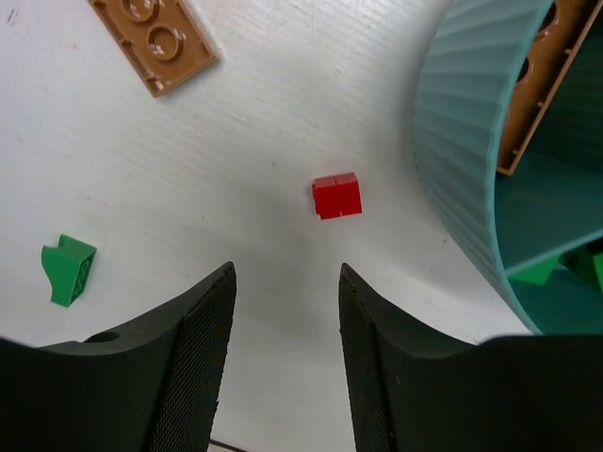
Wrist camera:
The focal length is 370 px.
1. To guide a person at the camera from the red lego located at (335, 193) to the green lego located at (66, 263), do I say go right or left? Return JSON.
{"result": "left"}
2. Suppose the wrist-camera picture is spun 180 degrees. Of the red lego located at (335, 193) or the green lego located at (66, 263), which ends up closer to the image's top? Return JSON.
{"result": "the green lego"}
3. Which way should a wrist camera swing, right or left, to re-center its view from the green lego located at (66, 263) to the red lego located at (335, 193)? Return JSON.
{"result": "right"}
